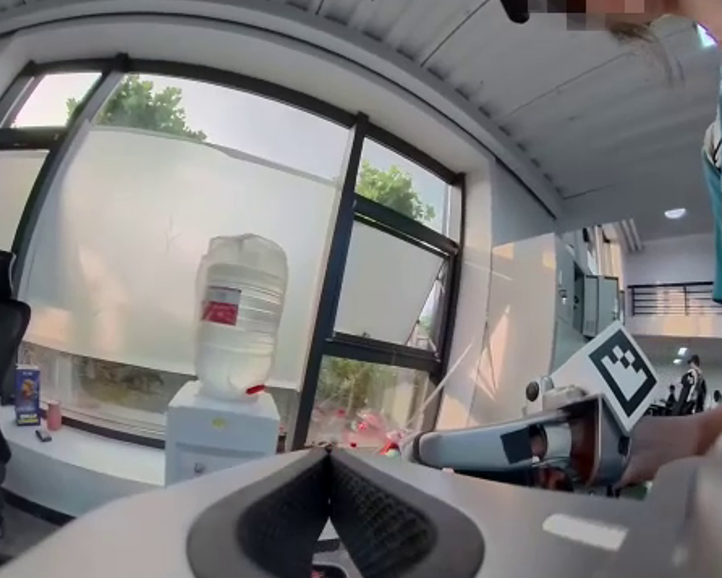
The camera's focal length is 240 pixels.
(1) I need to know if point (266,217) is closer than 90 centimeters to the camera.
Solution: nope
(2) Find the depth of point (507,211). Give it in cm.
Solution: 171.8 centimeters
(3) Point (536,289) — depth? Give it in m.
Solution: 1.193 meters
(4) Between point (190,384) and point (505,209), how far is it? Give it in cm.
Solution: 213.3 centimeters
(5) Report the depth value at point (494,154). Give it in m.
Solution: 1.758 meters
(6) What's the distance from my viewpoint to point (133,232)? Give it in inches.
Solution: 35.5 inches
